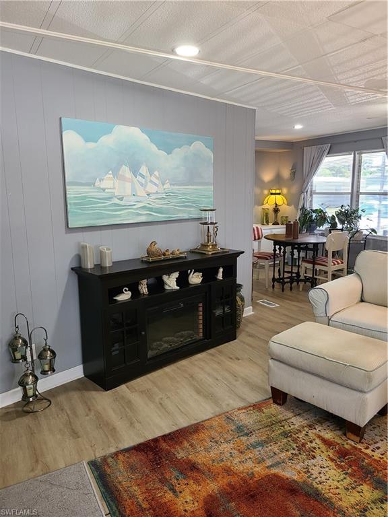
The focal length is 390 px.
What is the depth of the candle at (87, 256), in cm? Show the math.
Endpoints: (85, 242), (87, 269)
True size ≈ 19.8 cm
Size in pixels = sqrt((87 - 85)^2 + (269 - 242)^2) = 27 px
Distance from the camera = focal length * true size / size in pixels = 390 * 19.8 / 27 = 286.0 cm
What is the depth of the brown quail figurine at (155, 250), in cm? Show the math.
Endpoints: (154, 240), (154, 258)
True size ≈ 14.4 cm
Size in pixels = 258 - 240 = 18 px
Distance from the camera = focal length * true size / size in pixels = 390 * 14.4 / 18 = 312.0 cm
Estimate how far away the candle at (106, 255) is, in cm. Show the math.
Endpoints: (105, 246), (106, 267)
True size ≈ 16.2 cm
Size in pixels = sqrt((106 - 105)^2 + (267 - 246)^2) = 21 px
Distance from the camera = focal length * true size / size in pixels = 390 * 16.2 / 21 = 300.9 cm
